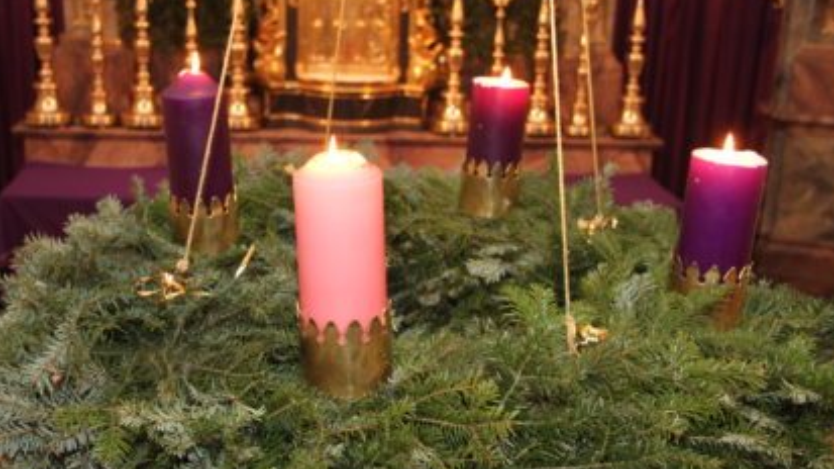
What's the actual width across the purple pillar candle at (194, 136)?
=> Roughly 0.3 feet
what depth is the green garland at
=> Roughly 5.8 feet
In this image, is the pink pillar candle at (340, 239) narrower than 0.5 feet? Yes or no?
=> Yes
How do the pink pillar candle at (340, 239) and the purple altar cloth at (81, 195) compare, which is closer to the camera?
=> The pink pillar candle
